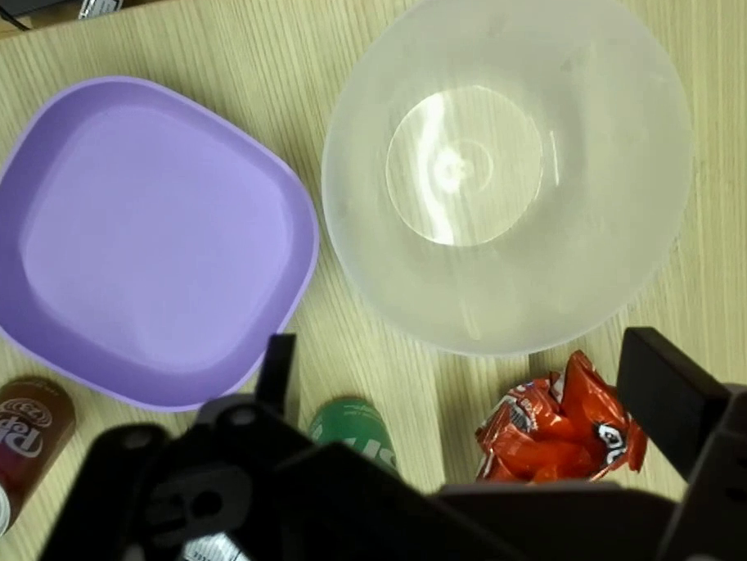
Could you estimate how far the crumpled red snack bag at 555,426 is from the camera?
roughly 40.5 cm
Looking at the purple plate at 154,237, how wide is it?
roughly 18.4 cm
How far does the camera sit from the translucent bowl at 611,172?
roughly 38.0 cm
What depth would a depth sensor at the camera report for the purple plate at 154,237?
roughly 38.1 cm
